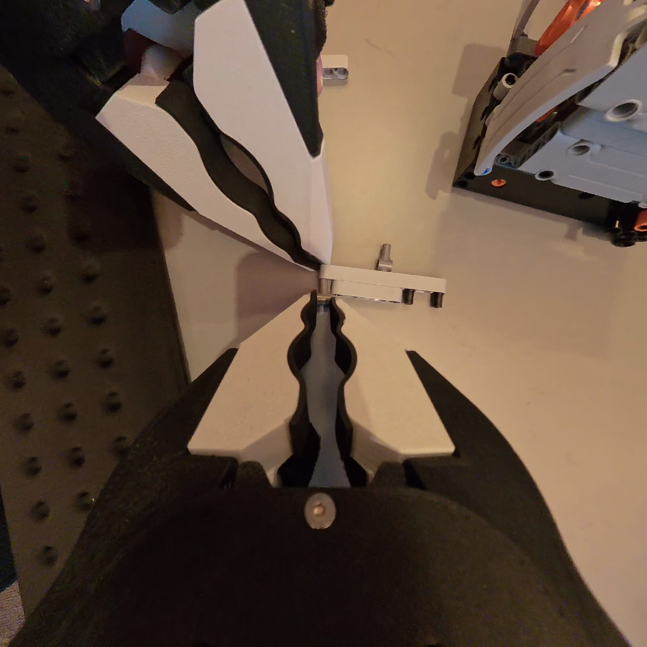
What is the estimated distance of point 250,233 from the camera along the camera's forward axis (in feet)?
0.408

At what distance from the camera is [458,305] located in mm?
156

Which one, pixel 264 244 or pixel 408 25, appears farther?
pixel 408 25

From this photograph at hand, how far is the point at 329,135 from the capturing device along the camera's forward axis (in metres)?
0.162

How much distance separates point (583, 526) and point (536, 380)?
3.23 inches

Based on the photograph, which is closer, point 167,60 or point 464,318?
point 167,60

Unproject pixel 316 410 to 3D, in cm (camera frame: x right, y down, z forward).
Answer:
(-0.4, 4.9, 15.4)

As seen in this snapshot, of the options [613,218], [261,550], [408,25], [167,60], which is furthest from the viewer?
[408,25]

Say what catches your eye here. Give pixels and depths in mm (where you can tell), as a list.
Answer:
- short white beam (336,68): 159 mm
- black studded mat (70,315): 136 mm
- small grey connector (325,292)

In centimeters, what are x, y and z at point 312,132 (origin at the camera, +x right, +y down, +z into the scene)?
(-0.3, -6.0, 8.6)

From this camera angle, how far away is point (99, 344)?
0.135 metres

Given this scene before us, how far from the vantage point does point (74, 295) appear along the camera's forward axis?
0.136m

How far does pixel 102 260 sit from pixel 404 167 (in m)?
0.172

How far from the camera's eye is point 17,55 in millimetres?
75

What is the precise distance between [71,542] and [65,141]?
200mm

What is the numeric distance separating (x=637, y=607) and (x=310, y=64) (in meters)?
0.290

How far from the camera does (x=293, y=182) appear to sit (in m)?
0.101

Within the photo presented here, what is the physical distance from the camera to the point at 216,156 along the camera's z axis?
10.5cm
